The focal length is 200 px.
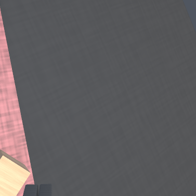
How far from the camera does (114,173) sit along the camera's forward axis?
248 millimetres

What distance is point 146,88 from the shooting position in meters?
0.282

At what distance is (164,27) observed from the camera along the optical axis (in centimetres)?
30.7

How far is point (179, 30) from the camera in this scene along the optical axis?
32.2cm

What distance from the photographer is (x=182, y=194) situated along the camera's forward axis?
11.80 inches

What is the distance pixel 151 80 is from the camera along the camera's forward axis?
0.944 feet

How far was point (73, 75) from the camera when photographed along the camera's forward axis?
0.229 m

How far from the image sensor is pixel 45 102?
8.25 inches

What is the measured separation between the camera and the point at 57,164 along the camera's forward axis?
8.37 inches
